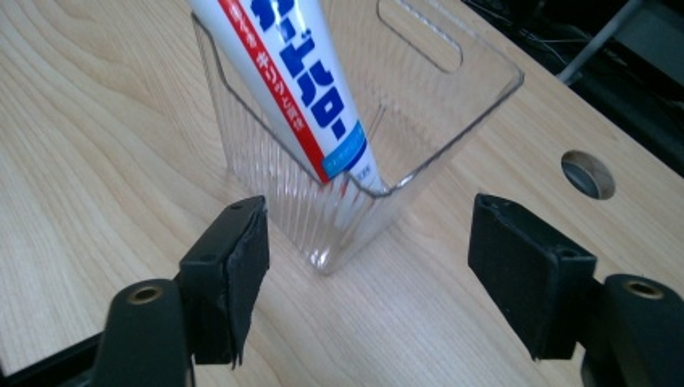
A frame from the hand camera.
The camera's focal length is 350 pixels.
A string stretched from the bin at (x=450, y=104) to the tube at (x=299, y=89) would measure 7.8cm.
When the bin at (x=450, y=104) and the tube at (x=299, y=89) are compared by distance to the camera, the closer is the tube.
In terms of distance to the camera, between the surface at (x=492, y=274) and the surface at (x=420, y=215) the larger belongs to the surface at (x=420, y=215).
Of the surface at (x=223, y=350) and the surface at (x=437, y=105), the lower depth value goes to the surface at (x=223, y=350).
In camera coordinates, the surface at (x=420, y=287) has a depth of 21.3cm.
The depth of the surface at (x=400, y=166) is 23.2cm.
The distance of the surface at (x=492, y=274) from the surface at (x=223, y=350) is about 6.6cm.
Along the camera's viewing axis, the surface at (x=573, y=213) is 27.1cm out.
